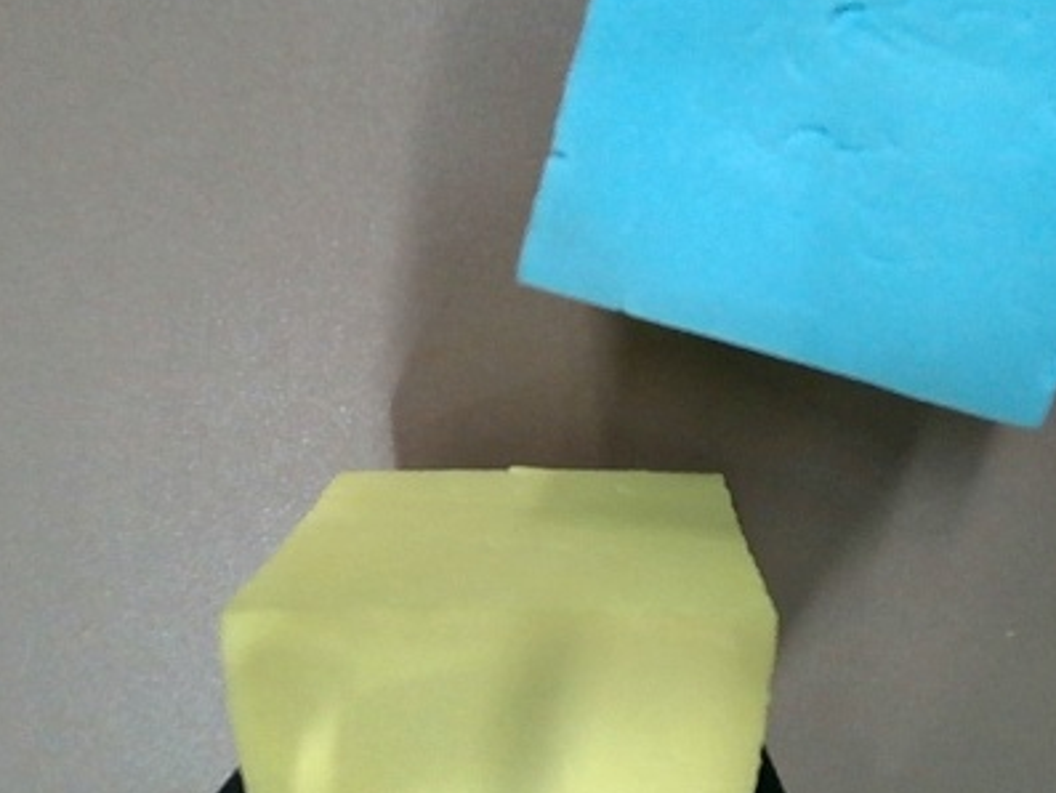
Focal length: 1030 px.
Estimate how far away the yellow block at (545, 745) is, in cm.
11.9
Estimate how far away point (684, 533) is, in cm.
14.4
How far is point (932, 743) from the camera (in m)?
0.196
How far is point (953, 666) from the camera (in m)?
0.191
